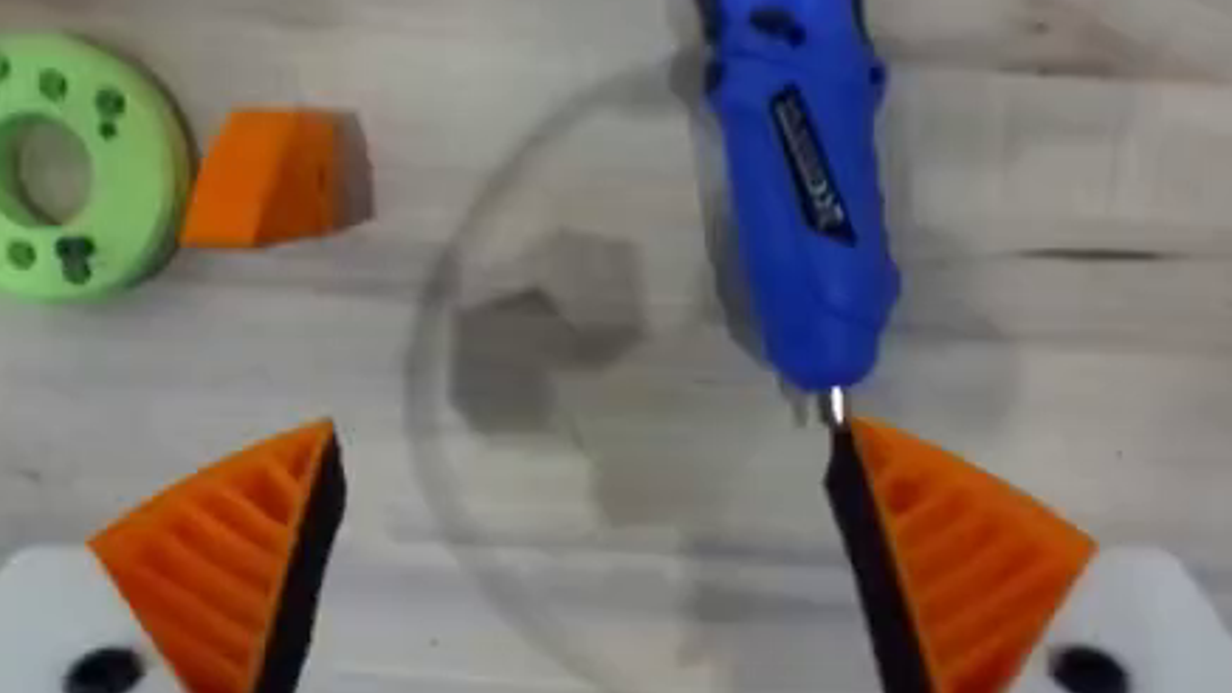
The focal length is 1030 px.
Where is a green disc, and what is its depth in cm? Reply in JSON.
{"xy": [35, 77], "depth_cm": 33.1}
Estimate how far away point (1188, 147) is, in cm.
34.5
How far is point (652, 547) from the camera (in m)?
0.380
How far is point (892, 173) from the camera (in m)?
0.349
